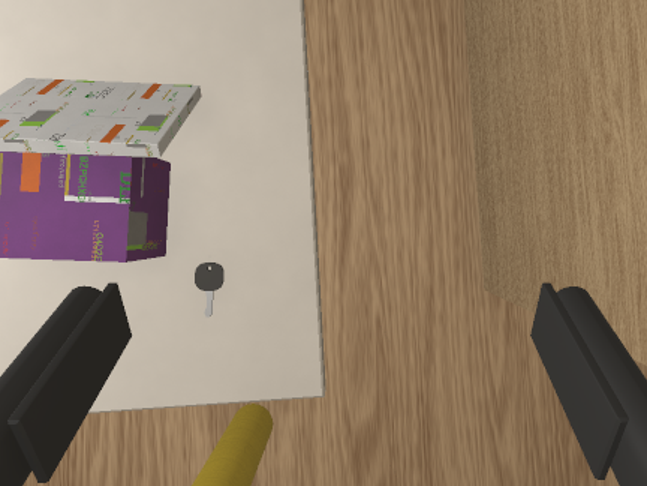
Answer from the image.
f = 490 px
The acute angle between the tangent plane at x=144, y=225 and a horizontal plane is 90 deg.
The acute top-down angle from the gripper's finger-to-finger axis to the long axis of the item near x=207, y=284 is 89 deg.
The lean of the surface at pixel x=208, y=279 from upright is 90 deg.
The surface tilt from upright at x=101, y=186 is 90 deg.
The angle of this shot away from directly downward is 4 deg.
